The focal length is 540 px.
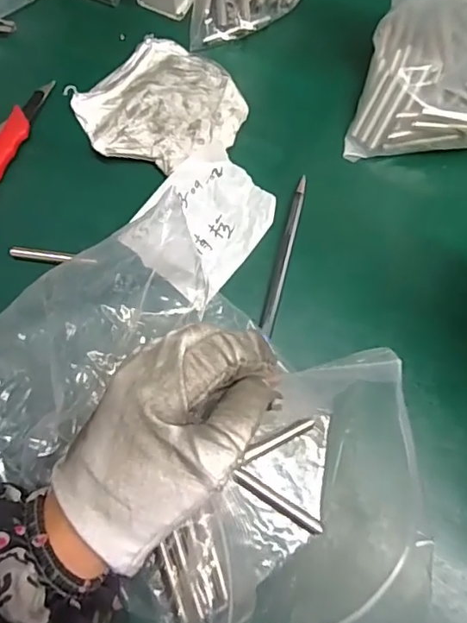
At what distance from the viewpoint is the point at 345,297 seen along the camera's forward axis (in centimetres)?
35.5

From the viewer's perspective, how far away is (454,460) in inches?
12.91

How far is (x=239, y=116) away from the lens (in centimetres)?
37.1

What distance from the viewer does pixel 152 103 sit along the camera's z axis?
0.367 metres

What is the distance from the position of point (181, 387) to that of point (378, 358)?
0.087m

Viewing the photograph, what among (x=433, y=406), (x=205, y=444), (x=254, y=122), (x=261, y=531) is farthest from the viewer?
(x=254, y=122)

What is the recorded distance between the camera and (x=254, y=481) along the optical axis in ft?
1.019

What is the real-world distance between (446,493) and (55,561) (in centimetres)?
21.0

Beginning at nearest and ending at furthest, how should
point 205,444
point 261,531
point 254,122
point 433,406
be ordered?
point 205,444, point 261,531, point 433,406, point 254,122

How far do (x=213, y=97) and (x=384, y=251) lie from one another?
0.162 meters

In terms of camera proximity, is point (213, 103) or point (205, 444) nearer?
point (205, 444)

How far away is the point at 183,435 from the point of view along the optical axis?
0.231 metres

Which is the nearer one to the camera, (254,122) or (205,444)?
(205,444)

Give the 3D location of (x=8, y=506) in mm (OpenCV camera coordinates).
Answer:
(-108, 90, 257)

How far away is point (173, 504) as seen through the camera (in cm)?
23.5

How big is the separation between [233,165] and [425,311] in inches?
6.19

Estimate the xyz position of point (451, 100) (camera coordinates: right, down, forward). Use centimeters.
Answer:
(14.4, -14.4, 35.9)

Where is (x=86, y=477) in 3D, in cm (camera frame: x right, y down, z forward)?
(-6.7, 7.2, 24.4)

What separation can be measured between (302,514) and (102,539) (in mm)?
115

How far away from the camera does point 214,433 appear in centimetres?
23.7

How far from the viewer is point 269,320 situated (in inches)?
13.36

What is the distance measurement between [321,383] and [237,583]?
12.3 centimetres
